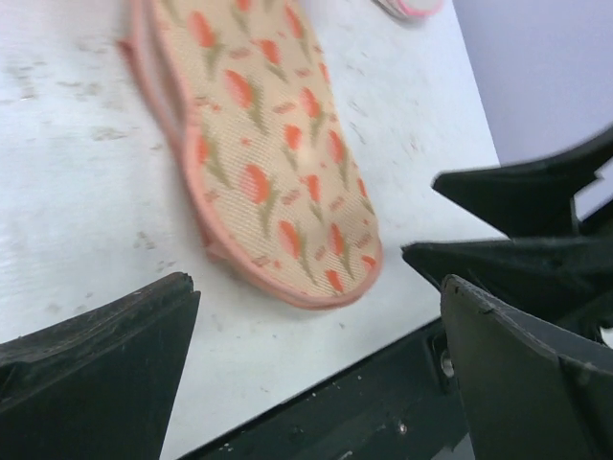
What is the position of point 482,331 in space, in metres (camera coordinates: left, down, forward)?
(-0.046, 0.026, 0.104)

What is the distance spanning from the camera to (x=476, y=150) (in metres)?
0.66

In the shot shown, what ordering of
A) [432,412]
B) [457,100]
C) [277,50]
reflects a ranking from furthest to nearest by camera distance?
[457,100] > [432,412] > [277,50]

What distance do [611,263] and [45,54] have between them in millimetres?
348

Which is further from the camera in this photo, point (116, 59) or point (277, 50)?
point (277, 50)

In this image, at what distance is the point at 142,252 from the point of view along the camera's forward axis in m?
0.29

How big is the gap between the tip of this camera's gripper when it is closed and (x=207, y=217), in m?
0.15

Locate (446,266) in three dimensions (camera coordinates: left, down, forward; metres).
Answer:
(-0.079, 0.021, 0.228)

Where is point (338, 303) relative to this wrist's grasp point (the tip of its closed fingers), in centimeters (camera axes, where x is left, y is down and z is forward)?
(-2.1, 3.7, 16.8)

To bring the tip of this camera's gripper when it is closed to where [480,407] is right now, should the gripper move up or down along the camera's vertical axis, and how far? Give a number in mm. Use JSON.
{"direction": "down", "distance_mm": 28}

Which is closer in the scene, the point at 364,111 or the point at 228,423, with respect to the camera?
the point at 228,423

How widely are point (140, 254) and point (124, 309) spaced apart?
19.6 cm

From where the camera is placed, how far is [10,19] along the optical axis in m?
0.27

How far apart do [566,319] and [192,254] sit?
246 millimetres

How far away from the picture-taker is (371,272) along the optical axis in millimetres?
366

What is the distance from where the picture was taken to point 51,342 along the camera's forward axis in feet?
0.28

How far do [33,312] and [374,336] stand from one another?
29.2 centimetres

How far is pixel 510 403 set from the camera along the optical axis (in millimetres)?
87

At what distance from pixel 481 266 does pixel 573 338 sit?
135 millimetres

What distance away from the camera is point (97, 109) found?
0.963 feet

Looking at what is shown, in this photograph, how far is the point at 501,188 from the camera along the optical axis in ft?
0.91

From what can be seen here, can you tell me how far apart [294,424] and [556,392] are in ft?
0.99

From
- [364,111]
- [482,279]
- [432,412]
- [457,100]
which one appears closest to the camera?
[482,279]

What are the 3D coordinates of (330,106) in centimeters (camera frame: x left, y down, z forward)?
(-2.3, -11.2, 37.9)

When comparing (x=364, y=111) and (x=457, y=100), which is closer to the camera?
(x=364, y=111)

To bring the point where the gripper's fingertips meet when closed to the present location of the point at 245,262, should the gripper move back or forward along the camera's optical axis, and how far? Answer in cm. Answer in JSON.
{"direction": "forward", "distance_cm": 12.3}

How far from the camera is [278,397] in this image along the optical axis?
332 mm
